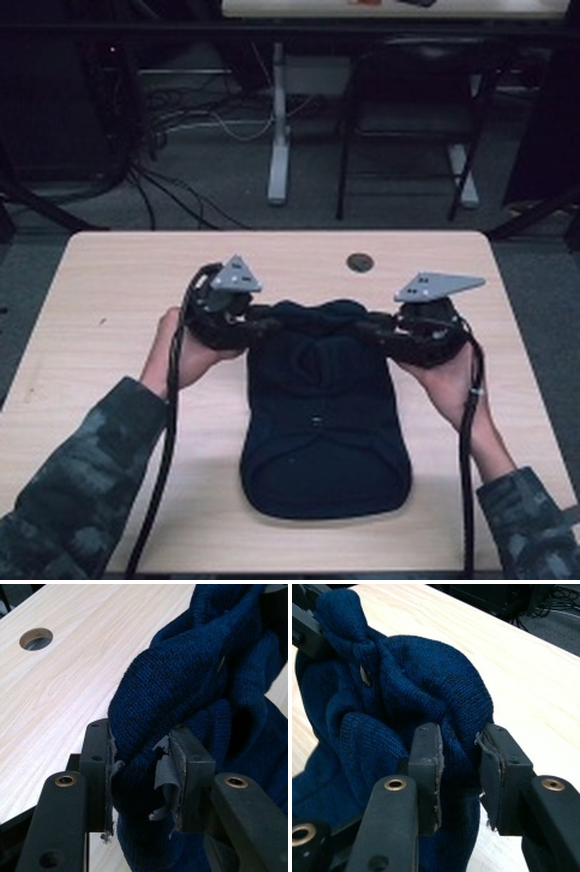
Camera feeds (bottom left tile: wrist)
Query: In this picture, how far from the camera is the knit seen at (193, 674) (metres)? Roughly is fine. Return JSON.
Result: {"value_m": 0.09}
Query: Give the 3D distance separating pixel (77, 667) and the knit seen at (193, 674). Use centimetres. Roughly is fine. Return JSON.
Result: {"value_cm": 27}
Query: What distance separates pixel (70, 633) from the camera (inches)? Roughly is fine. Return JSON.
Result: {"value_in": 15}
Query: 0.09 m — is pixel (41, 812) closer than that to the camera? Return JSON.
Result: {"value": true}
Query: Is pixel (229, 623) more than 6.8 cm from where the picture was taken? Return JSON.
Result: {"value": true}
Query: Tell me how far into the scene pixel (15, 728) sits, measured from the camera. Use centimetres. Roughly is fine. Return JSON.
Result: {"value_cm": 28}
